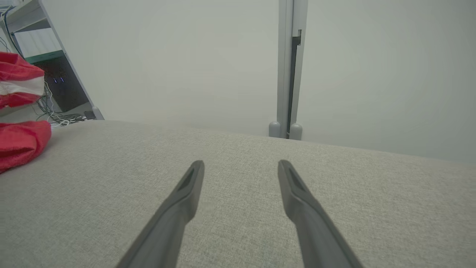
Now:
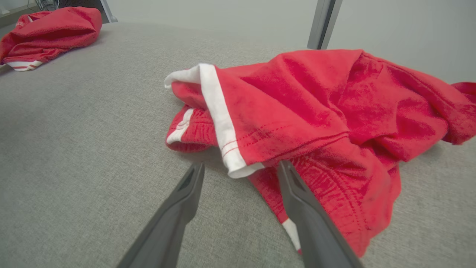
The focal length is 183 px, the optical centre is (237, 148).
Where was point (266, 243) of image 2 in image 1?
out of view
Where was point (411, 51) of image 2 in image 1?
[382, 116]
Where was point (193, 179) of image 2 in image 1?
on the gripper
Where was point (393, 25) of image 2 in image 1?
[355, 95]
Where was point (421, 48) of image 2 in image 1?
[391, 112]
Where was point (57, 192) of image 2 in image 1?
out of view
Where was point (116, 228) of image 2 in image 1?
out of view
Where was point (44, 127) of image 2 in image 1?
out of view
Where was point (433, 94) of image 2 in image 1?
out of view
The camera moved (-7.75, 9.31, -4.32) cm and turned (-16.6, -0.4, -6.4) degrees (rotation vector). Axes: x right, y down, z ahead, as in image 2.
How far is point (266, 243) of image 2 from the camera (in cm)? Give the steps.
Match in image 1: out of view, so can't triangulate
Depth ≈ 12.6 cm
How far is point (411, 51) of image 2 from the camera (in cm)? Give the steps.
Match in image 1: (382, 116)
Lens distortion: too large to triangulate
Depth ≈ 49.4 cm
